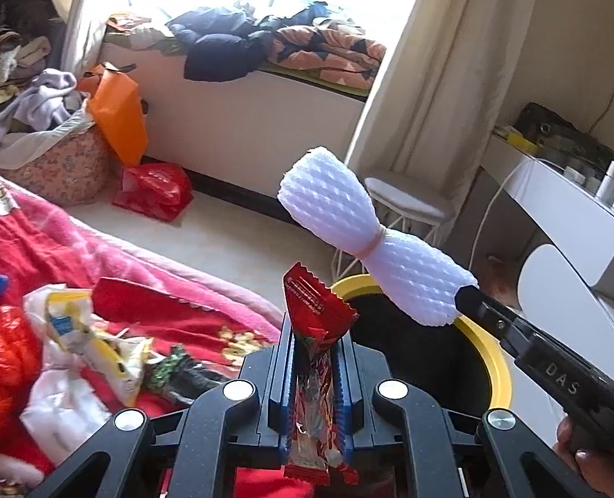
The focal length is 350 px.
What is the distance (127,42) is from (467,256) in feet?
6.349

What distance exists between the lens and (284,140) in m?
1.479

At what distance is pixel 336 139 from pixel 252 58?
1.630 feet

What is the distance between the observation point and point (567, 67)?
41.11 inches

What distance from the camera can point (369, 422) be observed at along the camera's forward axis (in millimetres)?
74

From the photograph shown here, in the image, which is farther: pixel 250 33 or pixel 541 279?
pixel 250 33

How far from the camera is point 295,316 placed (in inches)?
4.22

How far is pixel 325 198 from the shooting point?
0.701 ft

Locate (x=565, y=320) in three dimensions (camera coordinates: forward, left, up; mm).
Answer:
(553, -519, -147)

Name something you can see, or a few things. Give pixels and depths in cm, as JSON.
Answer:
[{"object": "yellow bin", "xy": [500, 380], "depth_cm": 37.8}, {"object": "dresser", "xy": [579, 222], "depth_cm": 58.7}]

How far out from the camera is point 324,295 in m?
0.106

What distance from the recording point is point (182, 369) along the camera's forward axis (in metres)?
0.262

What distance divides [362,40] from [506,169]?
30.27 inches

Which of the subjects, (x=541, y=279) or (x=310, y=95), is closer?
(x=541, y=279)

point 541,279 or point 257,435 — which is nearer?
point 257,435

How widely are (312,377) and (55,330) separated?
0.201m

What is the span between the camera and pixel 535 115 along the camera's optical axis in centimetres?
111.3

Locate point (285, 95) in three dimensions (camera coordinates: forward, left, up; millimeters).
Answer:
(1379, 89, 649)
